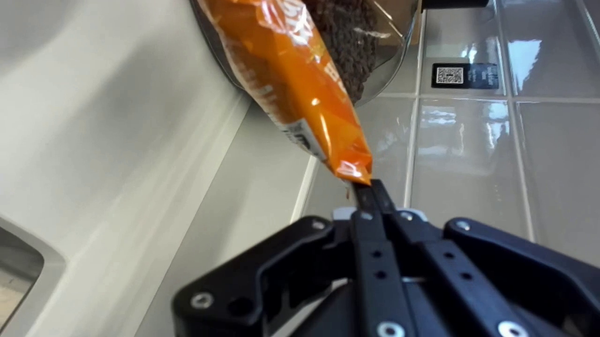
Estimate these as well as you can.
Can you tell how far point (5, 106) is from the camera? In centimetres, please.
About 18.1 cm
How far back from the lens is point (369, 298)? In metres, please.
About 0.077 m
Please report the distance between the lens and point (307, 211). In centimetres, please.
About 36.1 cm
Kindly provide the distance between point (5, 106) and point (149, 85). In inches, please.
About 4.3 in
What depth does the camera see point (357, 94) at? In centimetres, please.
About 36.5 cm
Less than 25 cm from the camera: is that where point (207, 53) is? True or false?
False
